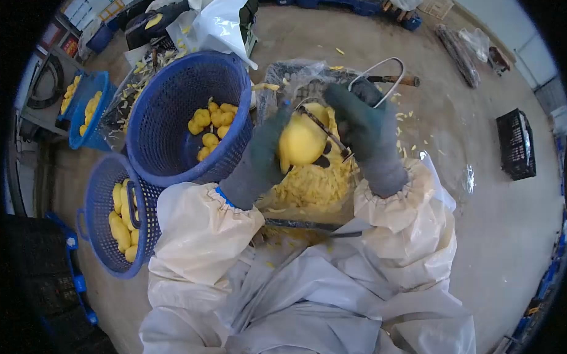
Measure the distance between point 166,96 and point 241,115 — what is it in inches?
16.34

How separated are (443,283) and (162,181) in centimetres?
63.8

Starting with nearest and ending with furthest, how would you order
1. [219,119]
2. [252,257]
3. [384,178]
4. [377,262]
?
[384,178], [377,262], [252,257], [219,119]

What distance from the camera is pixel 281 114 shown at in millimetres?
216

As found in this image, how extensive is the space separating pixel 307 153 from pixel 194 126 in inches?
27.51

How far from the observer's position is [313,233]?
58.5 centimetres

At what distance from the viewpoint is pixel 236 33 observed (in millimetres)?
374

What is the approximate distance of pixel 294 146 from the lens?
9.39 inches

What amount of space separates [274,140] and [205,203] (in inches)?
4.64

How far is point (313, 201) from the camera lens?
0.67m

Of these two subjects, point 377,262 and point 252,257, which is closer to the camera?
point 377,262

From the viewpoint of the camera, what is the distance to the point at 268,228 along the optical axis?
0.72 m

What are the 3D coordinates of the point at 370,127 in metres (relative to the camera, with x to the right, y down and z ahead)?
(0.092, -0.053, 0.182)

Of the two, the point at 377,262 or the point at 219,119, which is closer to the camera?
the point at 377,262

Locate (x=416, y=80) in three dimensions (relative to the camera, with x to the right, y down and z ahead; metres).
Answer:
(0.325, -0.241, 0.334)

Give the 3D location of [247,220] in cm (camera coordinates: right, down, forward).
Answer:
(-4.7, 5.6, 23.8)

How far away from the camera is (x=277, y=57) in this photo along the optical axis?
84.8cm

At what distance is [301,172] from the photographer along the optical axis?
678mm

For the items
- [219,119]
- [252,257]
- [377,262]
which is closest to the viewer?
[377,262]

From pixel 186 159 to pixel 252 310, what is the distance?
0.71 metres

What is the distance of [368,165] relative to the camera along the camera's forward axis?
0.700ft

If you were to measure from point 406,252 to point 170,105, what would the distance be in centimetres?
86.3
